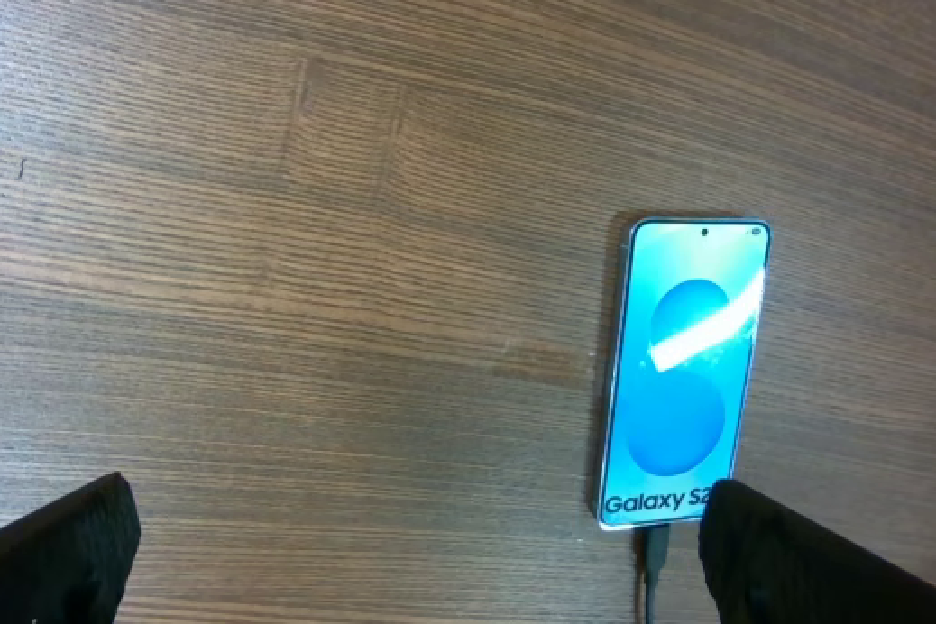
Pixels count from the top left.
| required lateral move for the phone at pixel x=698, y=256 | right |
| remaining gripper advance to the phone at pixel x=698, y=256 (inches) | 6 |
